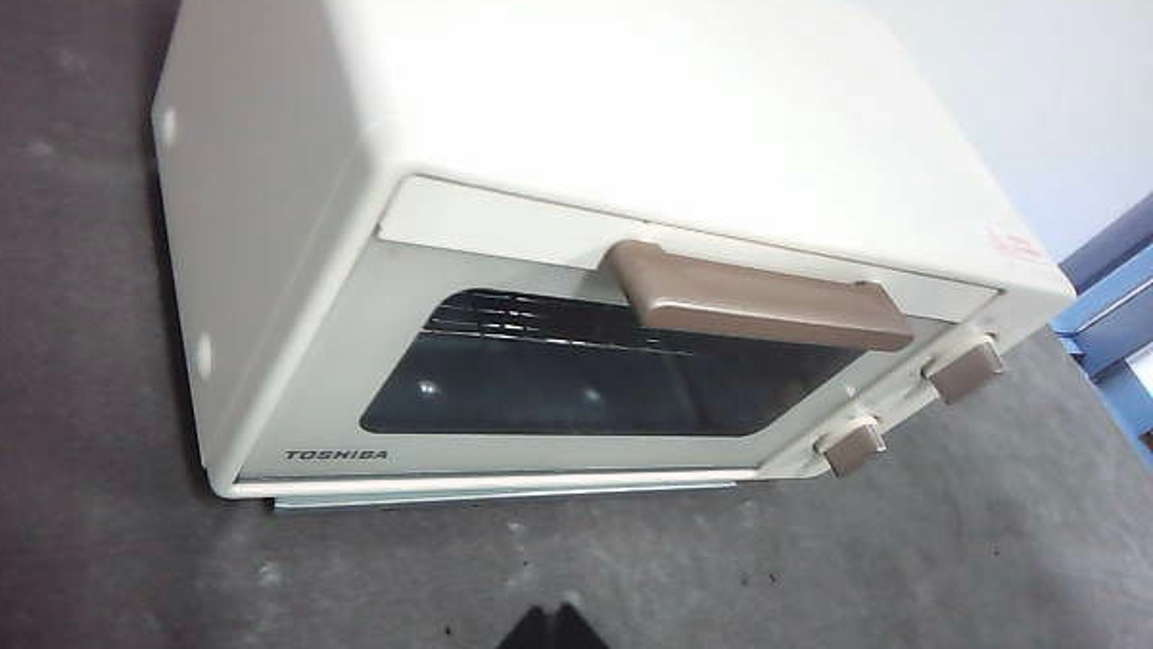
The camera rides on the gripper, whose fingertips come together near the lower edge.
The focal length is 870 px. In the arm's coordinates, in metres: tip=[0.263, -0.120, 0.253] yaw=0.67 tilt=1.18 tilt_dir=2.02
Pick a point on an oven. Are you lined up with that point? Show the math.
Oven: pixel (578, 189)
Going straight down, the gripper lands: below the picture
Gap right in the picture ≈ 0.016 m
Gap up in the picture ≈ 0.148 m
Picture right, in the arm's axes = (cos(yaw), sin(yaw)) = (cos(0.67), sin(0.67)) = (0.784, 0.621)
Picture up, in the arm's axes = (-sin(yaw), cos(yaw)) = (-0.621, 0.784)
Move = gap right · picture right + gap up · picture up = 0.016 · (0.784, 0.621) + 0.148 · (-0.621, 0.784) = (-0.079, 0.126) m
Target = tip + move = (0.263, -0.120) + (-0.079, 0.126) = (0.184, 0.006) m
Distance to move = √((-0.079)² + 0.126²) = 0.149 m
Lined up (within 0.02 m)? 0.149 ≥ 0.02, so no
